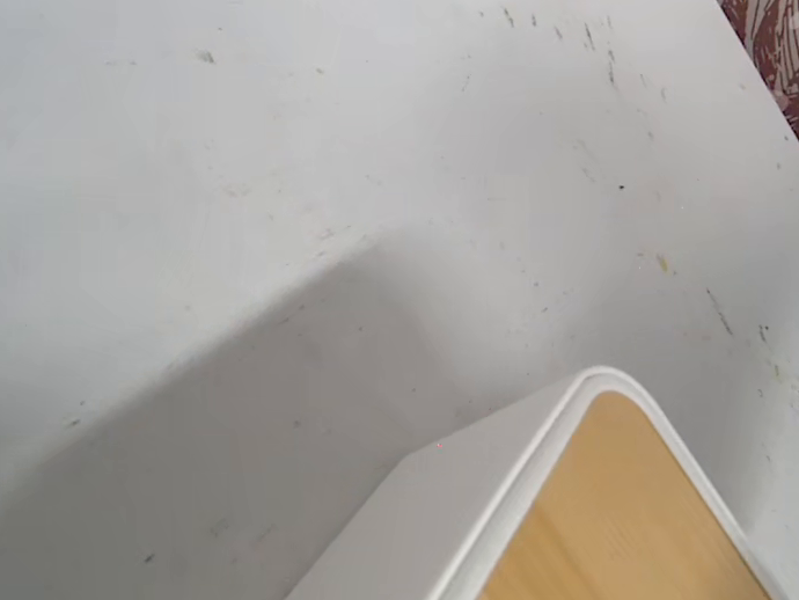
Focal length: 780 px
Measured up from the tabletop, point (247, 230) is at 0.0cm.
